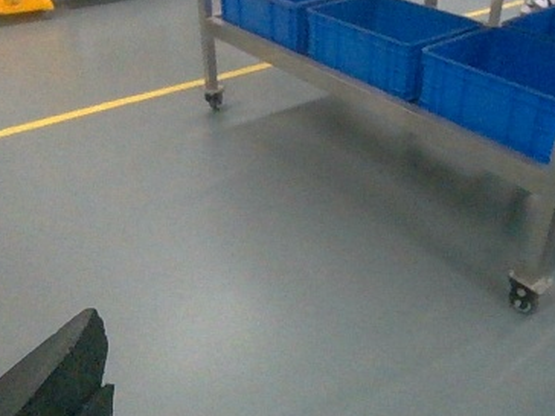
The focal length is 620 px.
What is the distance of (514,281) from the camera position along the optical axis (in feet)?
4.927

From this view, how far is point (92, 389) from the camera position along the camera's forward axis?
4.04 inches

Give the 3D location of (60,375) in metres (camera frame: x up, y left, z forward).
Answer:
(-0.023, 0.030, 0.087)

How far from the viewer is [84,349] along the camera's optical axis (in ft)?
0.315

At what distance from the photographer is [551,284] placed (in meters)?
1.566

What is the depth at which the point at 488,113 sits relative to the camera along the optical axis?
57.15 inches

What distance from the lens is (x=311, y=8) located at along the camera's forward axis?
1.910m

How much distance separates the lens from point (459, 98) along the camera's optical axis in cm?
150.5

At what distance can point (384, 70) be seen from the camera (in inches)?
66.25

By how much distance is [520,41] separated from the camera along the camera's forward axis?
1.668m
